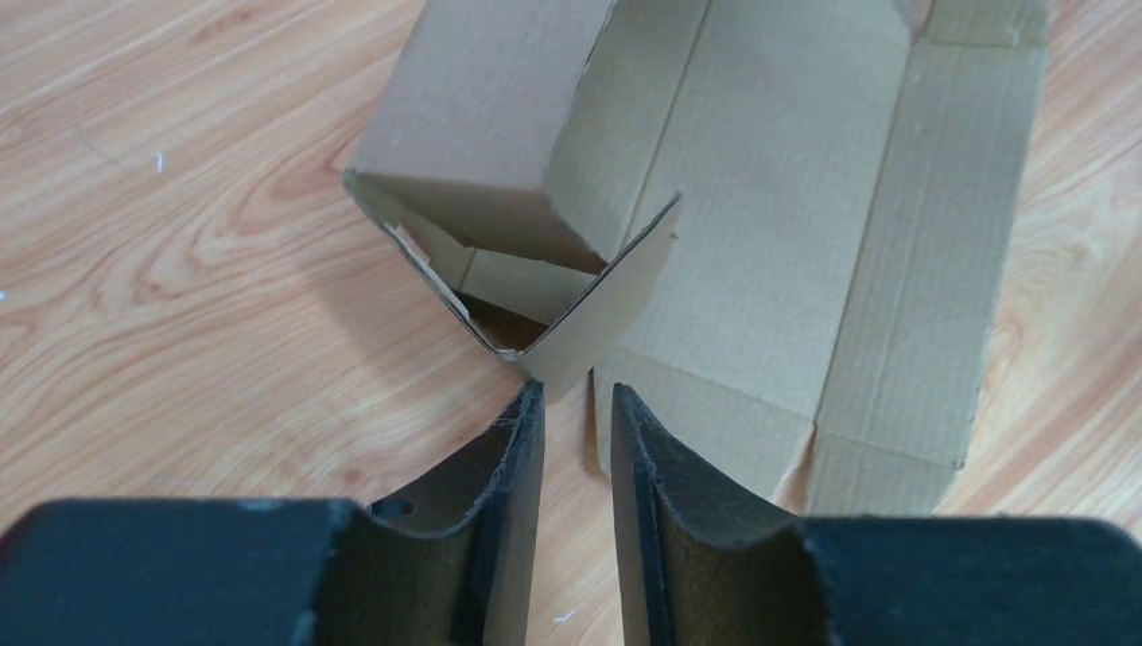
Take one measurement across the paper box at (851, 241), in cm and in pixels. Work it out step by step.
Real span ≈ 14.6 cm
Opposite edges: (644, 200), (1001, 272)
Span in the image = √((1001 − 644)² + (272 − 200)²) = 364 px
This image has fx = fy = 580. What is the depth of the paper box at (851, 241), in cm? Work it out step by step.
Depth = focal length × real span ÷ span in the image = 580 × 14.6 ÷ 364 = 23.3 cm
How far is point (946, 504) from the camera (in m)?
0.22
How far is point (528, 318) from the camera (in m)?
0.21
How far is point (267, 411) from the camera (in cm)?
19.2
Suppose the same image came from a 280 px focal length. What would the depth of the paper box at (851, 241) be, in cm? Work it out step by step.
Depth = focal length × real span ÷ span in the image = 280 × 14.6 ÷ 364 = 11.2 cm
